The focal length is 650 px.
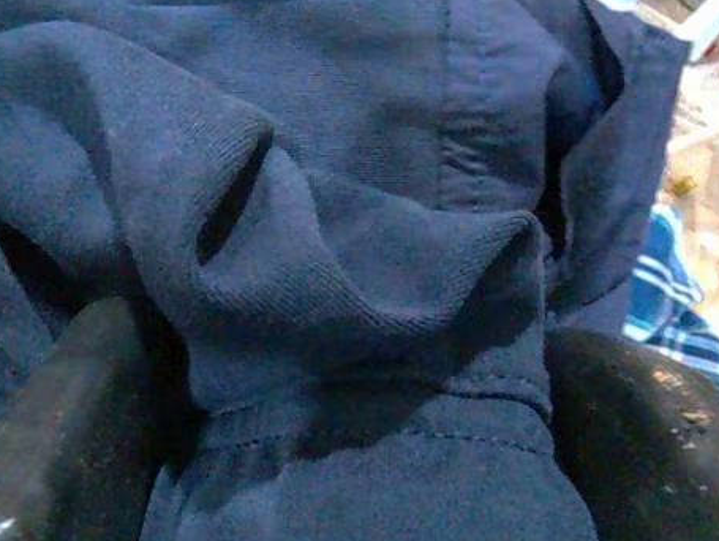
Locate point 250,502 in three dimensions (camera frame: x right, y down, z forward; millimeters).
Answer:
(-14, 29, 78)

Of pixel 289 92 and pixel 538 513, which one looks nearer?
pixel 538 513

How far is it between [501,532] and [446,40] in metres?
0.078

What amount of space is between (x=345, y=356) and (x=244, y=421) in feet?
0.058

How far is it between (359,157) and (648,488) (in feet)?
0.203

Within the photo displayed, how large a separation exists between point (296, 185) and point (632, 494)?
57mm

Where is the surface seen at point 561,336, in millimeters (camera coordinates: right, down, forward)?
(30, 10, 97)

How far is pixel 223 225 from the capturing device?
0.268 feet

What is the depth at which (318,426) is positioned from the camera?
0.085 metres

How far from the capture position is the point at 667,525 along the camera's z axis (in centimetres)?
6.9

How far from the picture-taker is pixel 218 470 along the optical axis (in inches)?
3.31

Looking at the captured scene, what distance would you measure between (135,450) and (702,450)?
0.064 metres

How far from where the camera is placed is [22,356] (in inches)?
3.61

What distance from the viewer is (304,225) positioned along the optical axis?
81 mm

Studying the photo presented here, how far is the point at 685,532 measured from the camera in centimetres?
6.6

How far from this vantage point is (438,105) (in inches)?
4.21

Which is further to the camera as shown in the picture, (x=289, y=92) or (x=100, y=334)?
(x=289, y=92)

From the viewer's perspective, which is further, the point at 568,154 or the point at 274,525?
the point at 568,154

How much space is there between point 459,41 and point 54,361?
0.269 feet

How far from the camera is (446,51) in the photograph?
0.360ft

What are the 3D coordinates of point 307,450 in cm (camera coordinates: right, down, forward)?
(-0.7, 2.4, 8.4)
